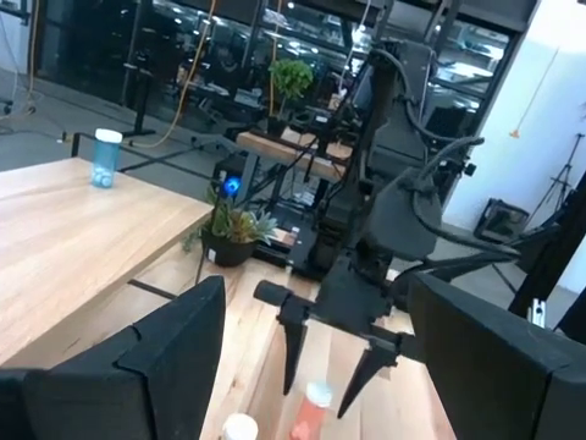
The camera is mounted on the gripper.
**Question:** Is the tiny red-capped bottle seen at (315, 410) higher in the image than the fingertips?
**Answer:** no

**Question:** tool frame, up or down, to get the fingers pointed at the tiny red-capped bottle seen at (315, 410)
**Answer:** down

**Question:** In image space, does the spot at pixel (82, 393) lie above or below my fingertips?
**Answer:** below

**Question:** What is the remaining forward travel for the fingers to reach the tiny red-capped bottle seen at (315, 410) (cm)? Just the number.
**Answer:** 20

